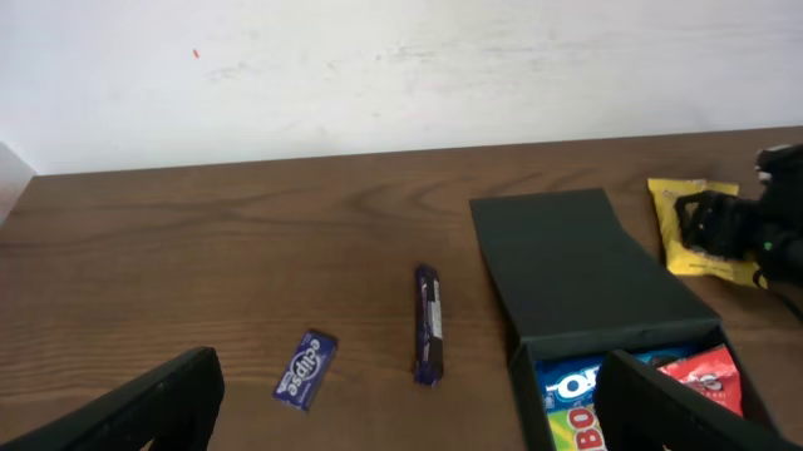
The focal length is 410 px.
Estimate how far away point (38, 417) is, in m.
0.435
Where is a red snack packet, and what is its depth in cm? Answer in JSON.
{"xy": [707, 371], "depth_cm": 37.1}
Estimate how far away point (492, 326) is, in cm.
48.1
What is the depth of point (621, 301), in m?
0.426
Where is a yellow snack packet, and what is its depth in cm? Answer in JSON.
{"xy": [690, 262], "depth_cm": 49.5}
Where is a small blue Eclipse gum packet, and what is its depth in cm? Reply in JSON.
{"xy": [314, 356], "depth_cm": 44.3}
